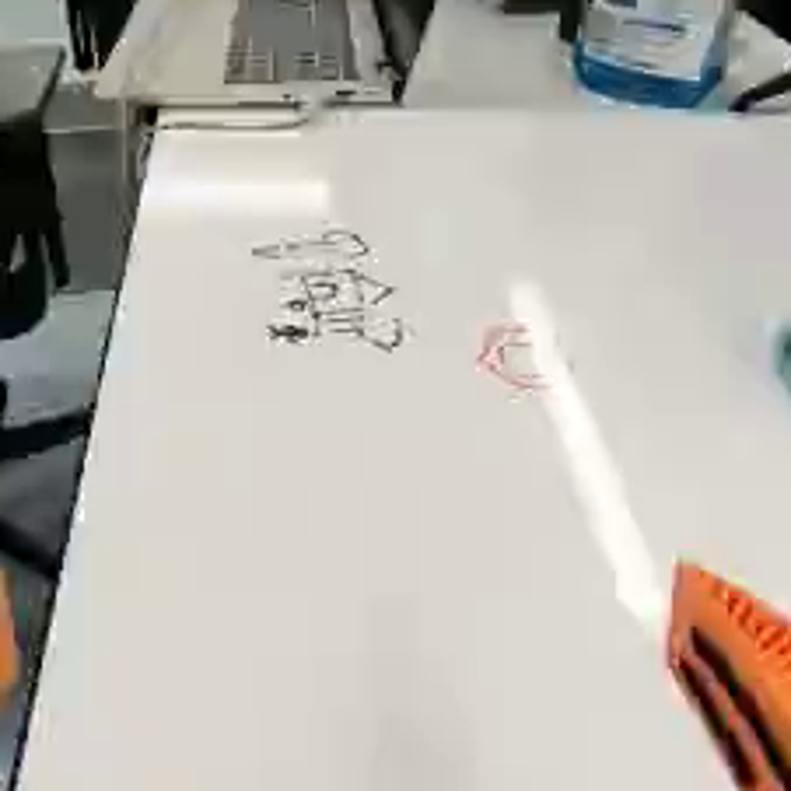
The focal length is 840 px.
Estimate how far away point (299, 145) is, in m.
0.56
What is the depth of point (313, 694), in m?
0.24
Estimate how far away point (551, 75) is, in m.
0.68
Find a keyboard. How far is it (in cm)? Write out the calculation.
Location: (288, 33)
Edge pixels: (232, 35), (351, 35)
Size in pixels = 351 − 232 = 119 px
True size ≈ 9.9 cm
Distance from the camera = focal length × true size ÷ size in pixels = 840 × 9.9 ÷ 119 = 69.9 cm
